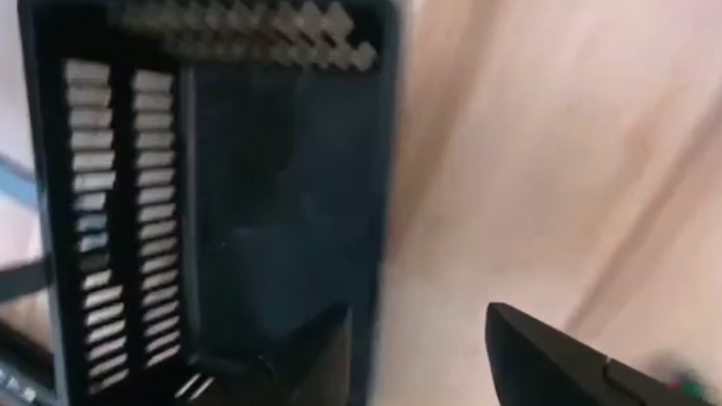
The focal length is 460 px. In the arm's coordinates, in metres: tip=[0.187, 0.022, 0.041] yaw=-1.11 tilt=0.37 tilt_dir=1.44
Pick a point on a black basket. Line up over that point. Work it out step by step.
Black basket: pixel (149, 61)
Where the gripper would land: (458, 279)
Offset right in the image ≈ -0.103 m
Offset up in the image ≈ 0.077 m
Image right, in the arm's axes = (cos(yaw), sin(yaw)) = (cos(-1.11), sin(-1.11)) = (0.445, -0.896)
Image up, in the arm's axes = (-sin(yaw), cos(yaw)) = (0.896, 0.445)
Move = offset right · image right + offset up · image up = -0.103 · (0.445, -0.896) + 0.077 · (0.896, 0.445) = (0.023, 0.127) m
Target = tip + move = (0.187, 0.022) + (0.023, 0.127) = (0.210, 0.149) m
Distance to move = √(0.023² + 0.127²) = 0.129 m
Already lined up (within 0.02 m)? 0.129 ≥ 0.02, so no
